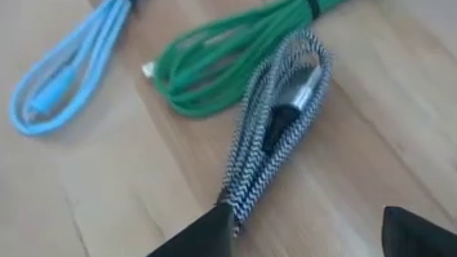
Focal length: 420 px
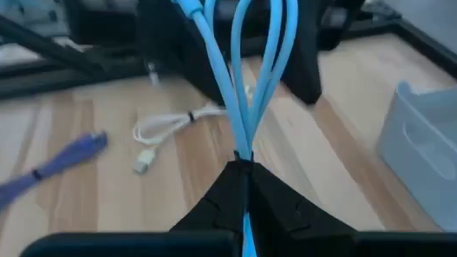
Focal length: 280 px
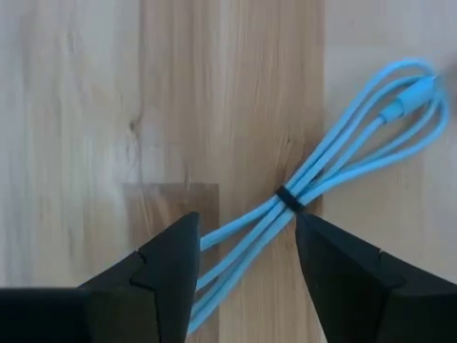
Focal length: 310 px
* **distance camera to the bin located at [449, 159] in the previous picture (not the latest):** 23.0 centimeters
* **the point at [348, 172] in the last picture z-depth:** 13.0 centimeters
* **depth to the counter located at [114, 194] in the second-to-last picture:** 29.7 centimeters
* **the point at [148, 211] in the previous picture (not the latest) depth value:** 28.3 centimeters
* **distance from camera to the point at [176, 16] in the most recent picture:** 12.8 centimeters
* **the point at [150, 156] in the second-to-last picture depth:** 32.8 centimeters
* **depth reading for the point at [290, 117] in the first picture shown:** 16.0 centimeters
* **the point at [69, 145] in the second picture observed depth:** 33.3 centimeters
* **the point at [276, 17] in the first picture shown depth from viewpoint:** 19.3 centimeters
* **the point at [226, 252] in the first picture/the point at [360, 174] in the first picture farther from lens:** the point at [360, 174] in the first picture
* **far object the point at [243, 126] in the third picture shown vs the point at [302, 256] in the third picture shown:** the point at [243, 126] in the third picture shown
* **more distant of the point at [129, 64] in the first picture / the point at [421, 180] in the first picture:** the point at [129, 64] in the first picture
